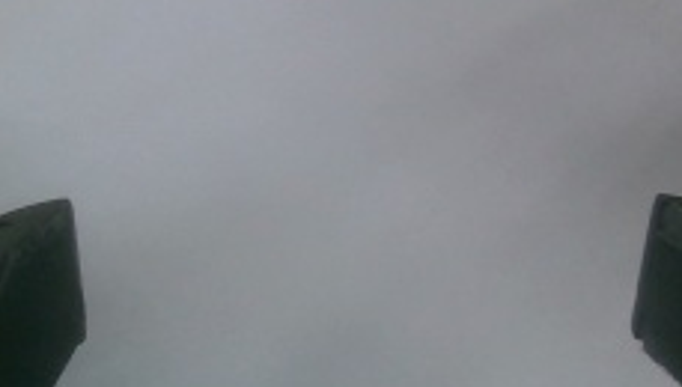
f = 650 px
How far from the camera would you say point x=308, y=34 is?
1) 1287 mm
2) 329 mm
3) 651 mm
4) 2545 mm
2
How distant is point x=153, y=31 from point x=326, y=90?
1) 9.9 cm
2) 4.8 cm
1
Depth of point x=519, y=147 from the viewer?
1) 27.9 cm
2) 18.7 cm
1
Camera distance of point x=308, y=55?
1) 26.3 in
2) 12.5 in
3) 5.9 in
2
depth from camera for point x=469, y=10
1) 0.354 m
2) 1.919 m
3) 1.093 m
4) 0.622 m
1
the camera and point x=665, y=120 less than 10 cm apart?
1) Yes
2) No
2
